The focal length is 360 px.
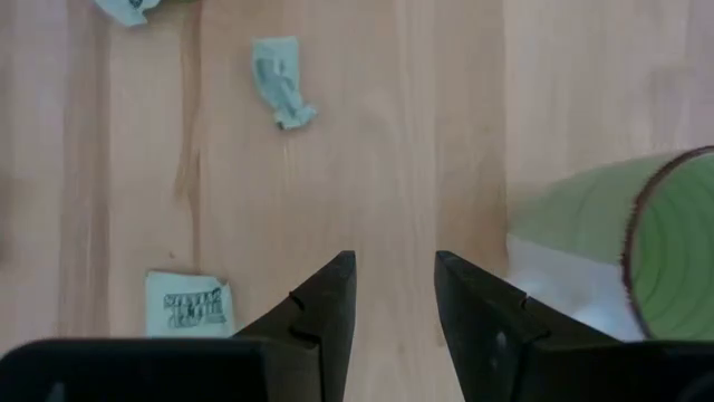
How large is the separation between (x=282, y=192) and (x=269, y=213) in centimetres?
1.4

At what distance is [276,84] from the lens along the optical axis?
20.3cm

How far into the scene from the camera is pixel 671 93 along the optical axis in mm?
253

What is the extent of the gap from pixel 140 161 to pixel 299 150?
88mm

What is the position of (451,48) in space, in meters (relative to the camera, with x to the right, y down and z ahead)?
(0.058, -0.099, 0.228)

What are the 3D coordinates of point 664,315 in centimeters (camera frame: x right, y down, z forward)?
(14.0, 5.1, 16.4)

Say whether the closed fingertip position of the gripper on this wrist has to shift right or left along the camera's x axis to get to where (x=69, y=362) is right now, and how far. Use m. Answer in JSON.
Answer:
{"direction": "left", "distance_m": 0.039}

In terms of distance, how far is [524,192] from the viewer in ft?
0.77

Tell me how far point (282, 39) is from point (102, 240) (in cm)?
15.0

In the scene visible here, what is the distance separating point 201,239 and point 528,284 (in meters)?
0.18

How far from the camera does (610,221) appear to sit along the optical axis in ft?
0.45

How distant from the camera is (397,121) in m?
0.22

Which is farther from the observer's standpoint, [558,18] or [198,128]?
[558,18]

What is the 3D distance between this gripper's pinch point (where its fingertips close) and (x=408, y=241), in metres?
0.11

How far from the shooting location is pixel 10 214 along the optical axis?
0.616ft

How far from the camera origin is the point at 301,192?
0.694 ft

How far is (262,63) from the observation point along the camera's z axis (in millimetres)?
204

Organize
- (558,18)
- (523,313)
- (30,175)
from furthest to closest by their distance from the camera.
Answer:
1. (558,18)
2. (30,175)
3. (523,313)

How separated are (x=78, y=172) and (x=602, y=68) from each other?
33.2cm

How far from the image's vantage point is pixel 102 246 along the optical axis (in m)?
0.19

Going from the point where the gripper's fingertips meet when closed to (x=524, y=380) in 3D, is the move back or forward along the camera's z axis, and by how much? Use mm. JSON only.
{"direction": "back", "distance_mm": 51}

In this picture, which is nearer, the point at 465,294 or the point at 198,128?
the point at 465,294

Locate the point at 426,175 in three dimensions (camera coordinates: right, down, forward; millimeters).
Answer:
(42, -18, 224)

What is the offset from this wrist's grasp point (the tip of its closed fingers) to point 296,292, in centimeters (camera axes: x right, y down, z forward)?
(-2.4, 0.0, -3.3)

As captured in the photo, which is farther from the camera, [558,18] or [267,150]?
[558,18]

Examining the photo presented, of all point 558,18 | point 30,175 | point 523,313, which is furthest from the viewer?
point 558,18

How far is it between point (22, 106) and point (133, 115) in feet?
0.18
